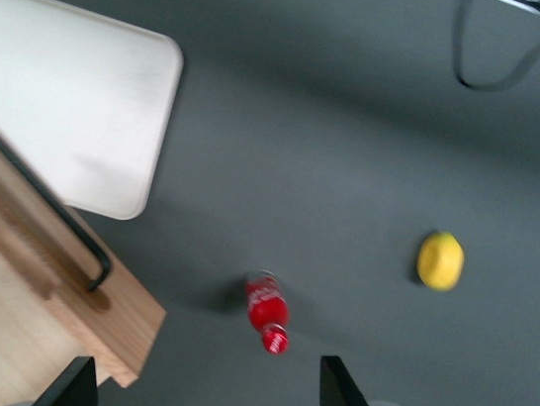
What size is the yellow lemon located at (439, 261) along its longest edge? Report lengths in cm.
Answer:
8.5
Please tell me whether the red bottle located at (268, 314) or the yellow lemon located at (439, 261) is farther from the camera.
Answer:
yellow lemon
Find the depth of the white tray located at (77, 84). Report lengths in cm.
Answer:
54.3
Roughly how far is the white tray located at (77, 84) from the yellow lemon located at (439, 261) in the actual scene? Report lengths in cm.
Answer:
58.3
